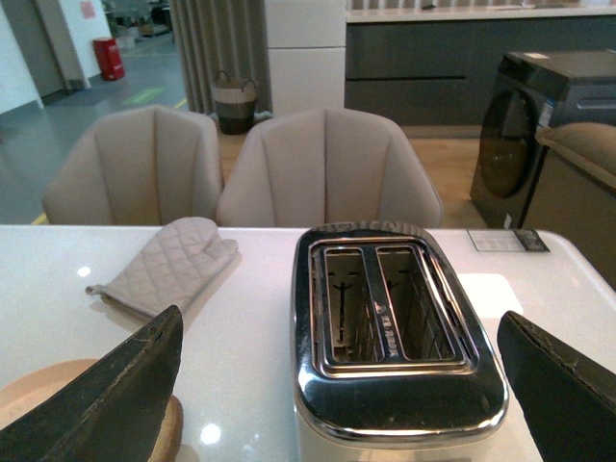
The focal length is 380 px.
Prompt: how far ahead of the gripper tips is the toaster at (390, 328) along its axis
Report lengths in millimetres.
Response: The toaster at (390, 328): 150 millimetres.

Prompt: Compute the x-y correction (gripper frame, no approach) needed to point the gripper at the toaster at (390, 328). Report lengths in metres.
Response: Shift 0.056 metres right and 0.146 metres down.

